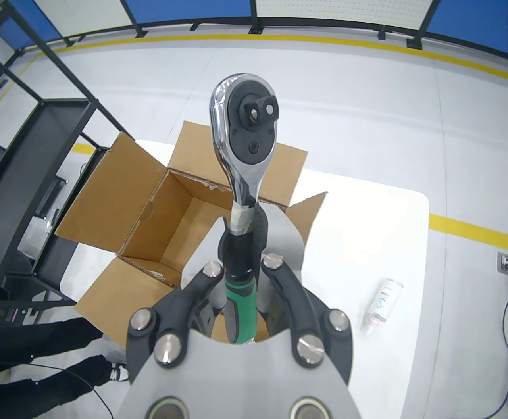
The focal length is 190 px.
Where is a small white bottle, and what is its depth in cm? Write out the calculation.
Position in the image: (381, 303)
Endpoints: (365, 334), (395, 280)
Apparent span = √((395 - 365)² + (334 - 280)²) = 62 px
True span ≈ 13.7 cm
Distance = focal length · true span / apparent span = 190 · 13.7 / 62 = 42.0 cm
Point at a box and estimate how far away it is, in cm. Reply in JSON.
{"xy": [159, 214], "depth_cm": 46.8}
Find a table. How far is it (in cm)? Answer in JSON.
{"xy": [377, 230], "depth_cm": 48.8}
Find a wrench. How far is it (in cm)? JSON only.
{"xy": [242, 131], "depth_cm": 9.7}
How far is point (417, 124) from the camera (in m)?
1.293
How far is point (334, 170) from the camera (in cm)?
126.7
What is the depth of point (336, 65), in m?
1.597
